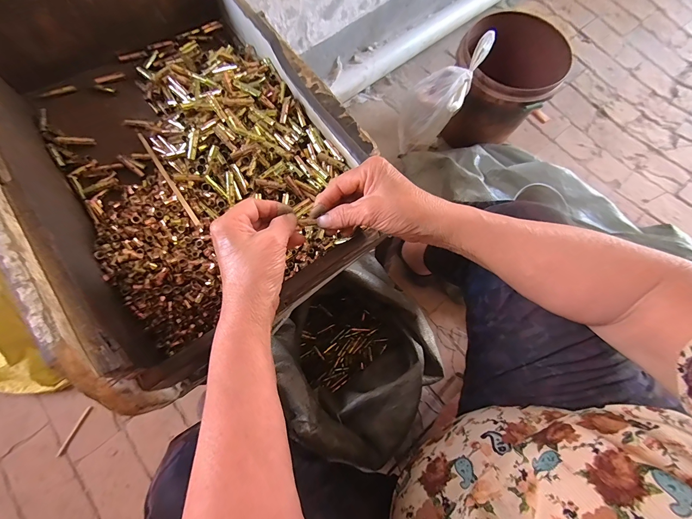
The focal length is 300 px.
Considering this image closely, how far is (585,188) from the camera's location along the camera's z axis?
2.422ft

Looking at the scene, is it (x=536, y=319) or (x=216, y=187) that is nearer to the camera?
(x=536, y=319)

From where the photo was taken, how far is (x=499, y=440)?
12.01 inches

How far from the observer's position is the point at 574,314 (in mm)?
296

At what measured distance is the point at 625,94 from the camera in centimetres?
104.2

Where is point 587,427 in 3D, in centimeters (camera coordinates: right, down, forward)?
(19.8, 13.8, 24.9)

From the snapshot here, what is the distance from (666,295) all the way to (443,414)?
1.218ft

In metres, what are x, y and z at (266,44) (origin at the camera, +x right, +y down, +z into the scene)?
(-0.109, -0.295, 0.417)

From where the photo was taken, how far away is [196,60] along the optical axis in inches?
17.35

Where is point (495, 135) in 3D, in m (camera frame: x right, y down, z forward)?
(0.405, -0.336, 0.826)

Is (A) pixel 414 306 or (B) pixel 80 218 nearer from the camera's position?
(B) pixel 80 218

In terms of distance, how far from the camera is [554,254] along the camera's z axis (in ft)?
0.93

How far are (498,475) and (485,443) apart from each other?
1.59 inches

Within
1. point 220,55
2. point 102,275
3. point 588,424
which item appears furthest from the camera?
point 220,55

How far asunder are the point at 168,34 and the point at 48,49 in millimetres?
154

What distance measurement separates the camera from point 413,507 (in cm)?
29.6

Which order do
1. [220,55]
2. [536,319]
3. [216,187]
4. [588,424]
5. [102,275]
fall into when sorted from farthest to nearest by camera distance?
[220,55], [216,187], [536,319], [102,275], [588,424]

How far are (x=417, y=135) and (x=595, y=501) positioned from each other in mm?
792

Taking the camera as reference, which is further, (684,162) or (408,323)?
(684,162)

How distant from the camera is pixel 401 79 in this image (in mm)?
990

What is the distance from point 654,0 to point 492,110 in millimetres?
1008

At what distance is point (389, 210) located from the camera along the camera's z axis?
0.29 m

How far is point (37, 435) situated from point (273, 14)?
1045 mm
